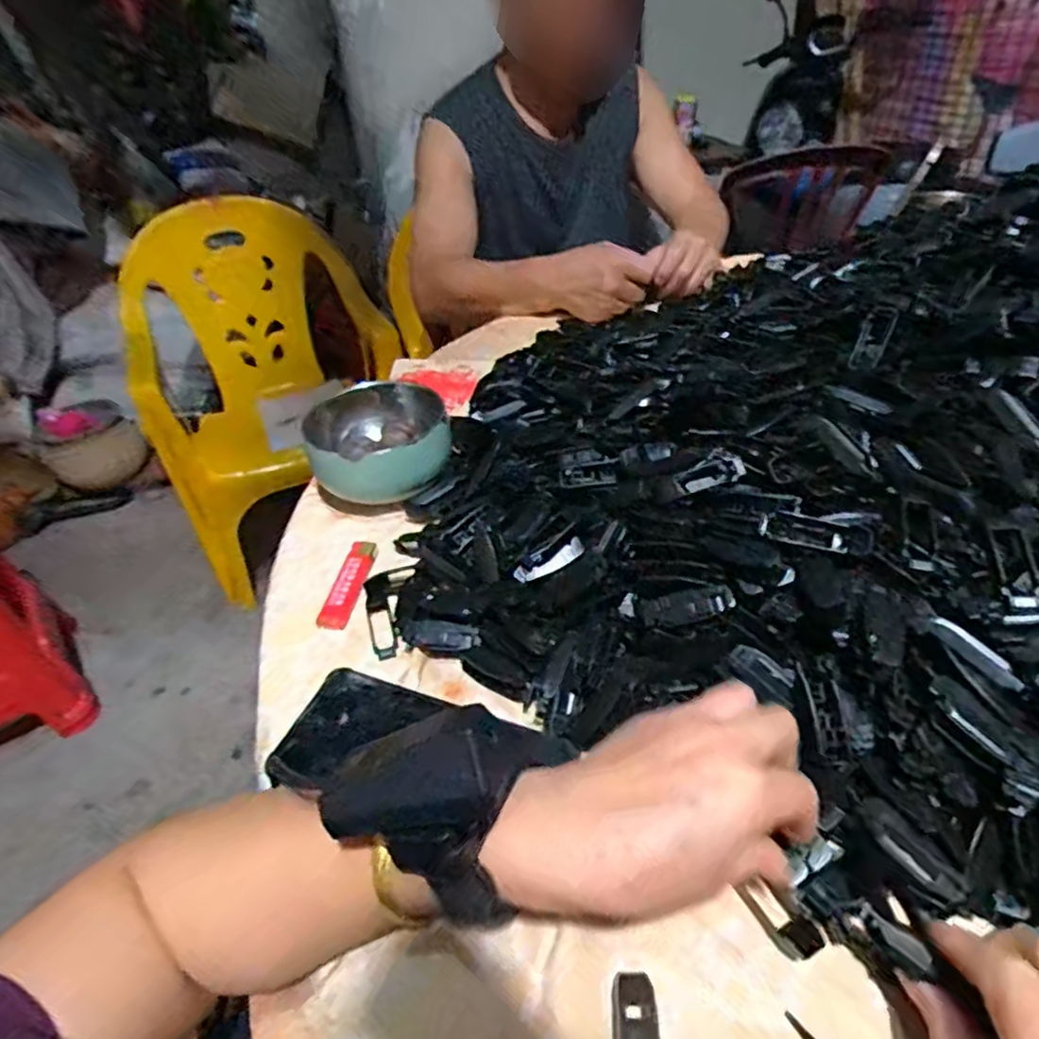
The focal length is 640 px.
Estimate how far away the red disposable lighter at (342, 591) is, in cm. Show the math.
Endpoints: (369, 542), (327, 630)
Actual size ≈ 7.1 cm
Apparent size = √((369 − 327)² + (630 − 542)²) = 98 px
Depth = focal length × actual size ÷ apparent size = 640 × 7.1 ÷ 98 = 46.4 cm
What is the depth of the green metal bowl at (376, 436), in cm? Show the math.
Endpoints: (303, 443), (451, 443)
Actual size ≈ 12.8 cm
Apparent size = 451 − 303 = 148 px
Depth = focal length × actual size ÷ apparent size = 640 × 12.8 ÷ 148 = 55.4 cm
